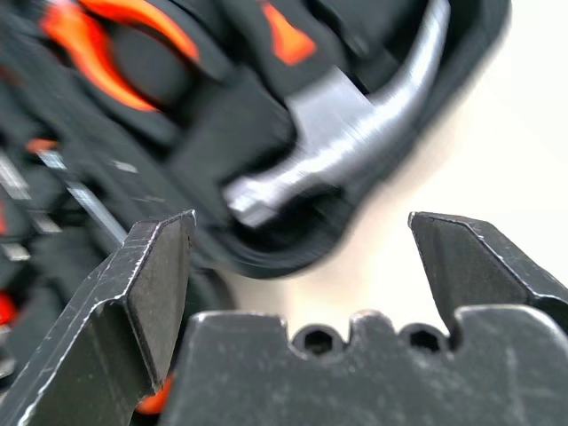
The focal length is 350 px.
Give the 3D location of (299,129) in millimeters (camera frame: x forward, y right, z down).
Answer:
(125, 7, -30)

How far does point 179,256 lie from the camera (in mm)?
92

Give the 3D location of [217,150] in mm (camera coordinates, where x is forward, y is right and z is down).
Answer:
(130, -23, -23)

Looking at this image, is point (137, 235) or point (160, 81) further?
point (160, 81)

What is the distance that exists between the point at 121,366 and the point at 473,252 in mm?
74

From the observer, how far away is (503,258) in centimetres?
6.7

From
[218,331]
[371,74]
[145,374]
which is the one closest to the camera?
[218,331]

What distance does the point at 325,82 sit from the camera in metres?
0.125

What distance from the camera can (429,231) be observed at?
96mm

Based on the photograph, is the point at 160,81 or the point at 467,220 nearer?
the point at 467,220

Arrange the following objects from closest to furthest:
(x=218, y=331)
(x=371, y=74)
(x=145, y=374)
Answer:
(x=218, y=331), (x=145, y=374), (x=371, y=74)

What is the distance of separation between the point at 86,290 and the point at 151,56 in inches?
4.35

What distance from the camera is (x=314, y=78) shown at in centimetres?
12.6

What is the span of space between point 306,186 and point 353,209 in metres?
0.022

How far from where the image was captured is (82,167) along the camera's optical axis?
147 mm

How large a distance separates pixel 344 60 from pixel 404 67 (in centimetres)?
2.1

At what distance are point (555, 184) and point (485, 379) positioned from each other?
0.117 metres

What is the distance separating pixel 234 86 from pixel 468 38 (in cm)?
8.6

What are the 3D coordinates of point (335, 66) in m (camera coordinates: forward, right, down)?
(0.125, 0.020, -0.053)

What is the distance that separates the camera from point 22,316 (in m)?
0.150

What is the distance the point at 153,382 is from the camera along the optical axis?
7.1cm

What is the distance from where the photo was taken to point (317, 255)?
132mm

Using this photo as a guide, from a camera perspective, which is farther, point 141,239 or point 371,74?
point 371,74
